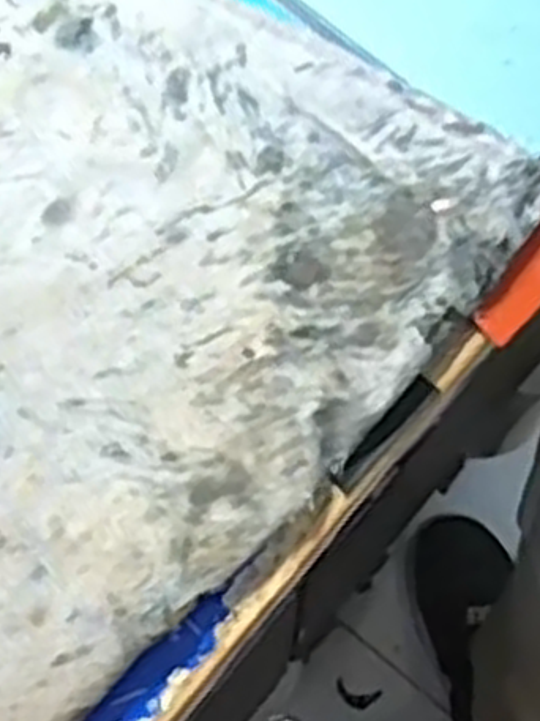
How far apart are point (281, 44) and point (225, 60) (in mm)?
17

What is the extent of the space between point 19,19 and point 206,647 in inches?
7.65

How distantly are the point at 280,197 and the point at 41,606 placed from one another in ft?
0.423

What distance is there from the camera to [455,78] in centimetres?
35.4

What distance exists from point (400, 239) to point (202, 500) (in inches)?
3.64

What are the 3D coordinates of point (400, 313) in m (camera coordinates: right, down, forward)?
(0.036, -0.013, 0.327)

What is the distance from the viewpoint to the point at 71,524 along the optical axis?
30.7 cm

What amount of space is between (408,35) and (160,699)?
0.203 metres

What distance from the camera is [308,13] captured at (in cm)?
35.8

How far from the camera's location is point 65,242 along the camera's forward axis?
0.339m

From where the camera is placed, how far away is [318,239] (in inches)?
13.27

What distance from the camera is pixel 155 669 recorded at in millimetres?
304

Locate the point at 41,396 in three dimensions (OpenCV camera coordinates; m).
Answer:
(-0.061, 0.010, 0.322)

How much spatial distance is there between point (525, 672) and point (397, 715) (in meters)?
0.303

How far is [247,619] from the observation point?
31.1 centimetres

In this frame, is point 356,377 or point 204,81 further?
point 204,81

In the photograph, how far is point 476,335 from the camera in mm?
339

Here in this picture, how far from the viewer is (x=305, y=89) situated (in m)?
0.349

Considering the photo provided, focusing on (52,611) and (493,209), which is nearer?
(52,611)

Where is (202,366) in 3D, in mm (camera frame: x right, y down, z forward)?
(-18, 2, 324)
